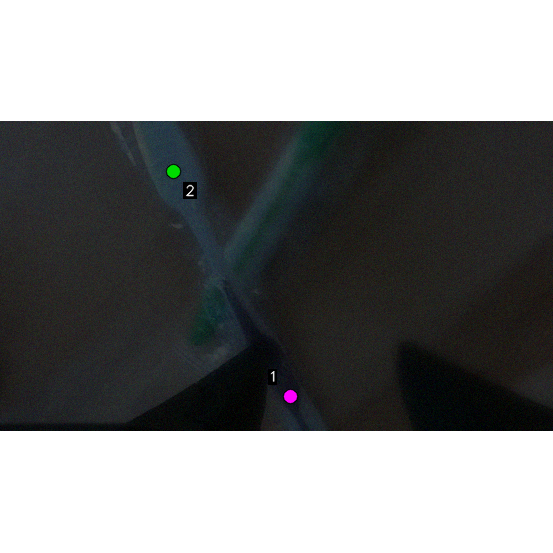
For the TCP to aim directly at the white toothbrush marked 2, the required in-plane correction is 49 millimetres left and 60 millimetres up.
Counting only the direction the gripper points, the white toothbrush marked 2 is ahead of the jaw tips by 10 millimetres.
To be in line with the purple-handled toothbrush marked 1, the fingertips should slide 14 millimetres left.
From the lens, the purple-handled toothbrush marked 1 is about 132 millimetres away.
